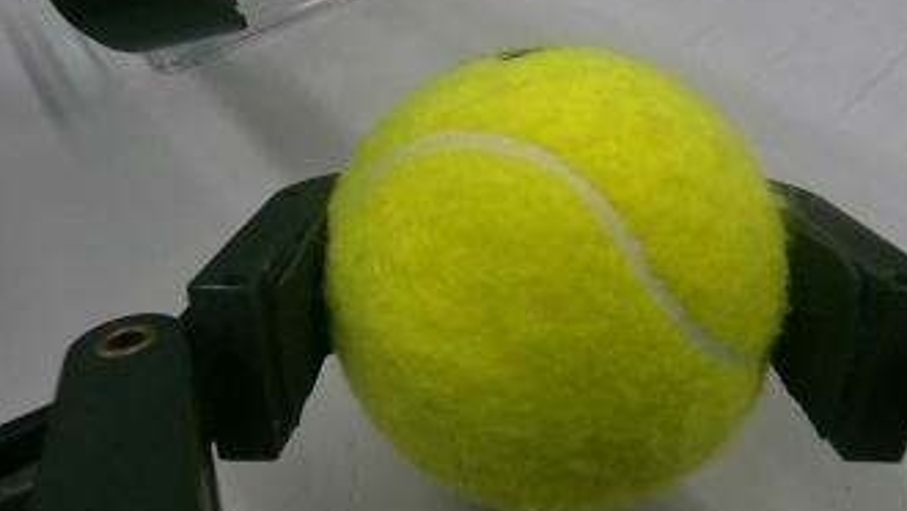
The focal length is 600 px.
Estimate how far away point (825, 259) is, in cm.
7.0
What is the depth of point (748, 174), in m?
0.061
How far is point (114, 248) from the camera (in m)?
0.164
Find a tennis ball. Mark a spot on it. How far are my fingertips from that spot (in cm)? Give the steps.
Where the fingertips would meet: pixel (538, 235), depth ≈ 11.2 cm
Tennis ball: pixel (559, 262), depth ≈ 5.1 cm
Forward = object depth - fingertip depth = 5.1 - 11.2 = -6.1 cm
Right of the fingertips ≈ -0.3 cm
Down from the fingertips ≈ -0.1 cm
Total distance = √(forward² + right² + down²) = √((-6.1)² + (-0.3)² + (-0.1)²) = 6.1 cm
